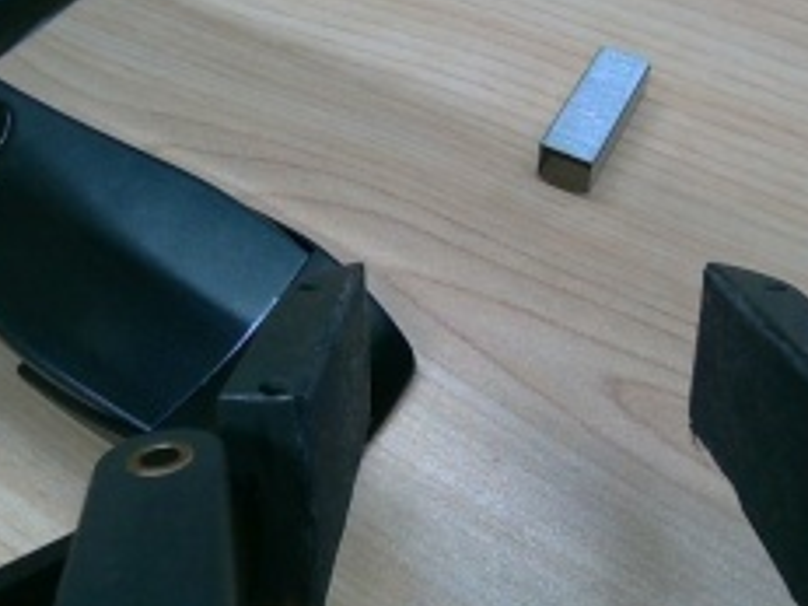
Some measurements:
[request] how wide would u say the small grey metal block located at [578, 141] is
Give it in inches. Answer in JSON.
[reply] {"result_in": 0.5}
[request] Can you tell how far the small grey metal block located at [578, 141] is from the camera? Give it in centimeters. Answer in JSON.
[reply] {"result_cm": 16.3}
